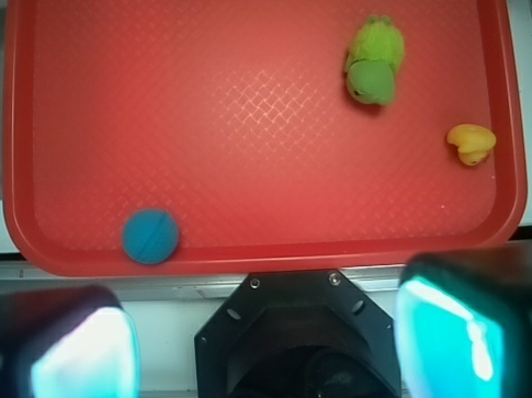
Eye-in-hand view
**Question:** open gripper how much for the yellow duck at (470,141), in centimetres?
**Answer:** about 3.3 cm

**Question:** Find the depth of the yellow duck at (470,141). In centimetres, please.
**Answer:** about 29.4 cm

